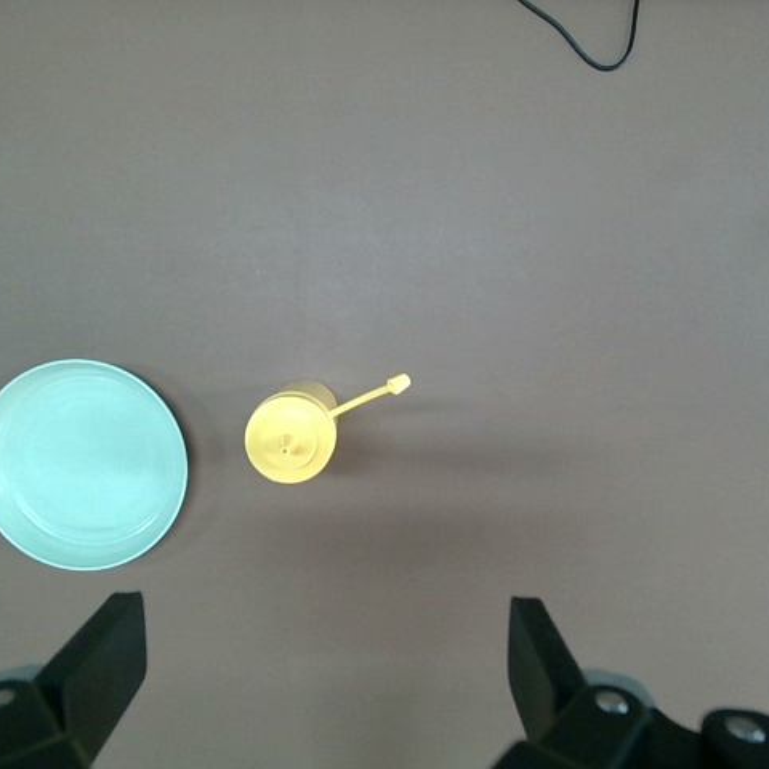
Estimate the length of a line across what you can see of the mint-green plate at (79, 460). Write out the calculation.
Actual size ≈ 19.7 cm
Edge pixels: (80, 359), (80, 569)
Size in the image = 569 - 359 = 210 px
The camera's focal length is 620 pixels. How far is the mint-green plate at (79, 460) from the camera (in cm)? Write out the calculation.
Depth = focal length * actual size / size in the image = 620 * 19.7 / 210 = 58.2 cm
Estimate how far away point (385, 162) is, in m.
0.573
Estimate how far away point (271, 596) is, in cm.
60.8
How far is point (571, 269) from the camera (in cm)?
58.2
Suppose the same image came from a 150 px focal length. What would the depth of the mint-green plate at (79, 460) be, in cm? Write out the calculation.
Depth = focal length * actual size / size in the image = 150 * 19.7 / 210 = 14.1 cm
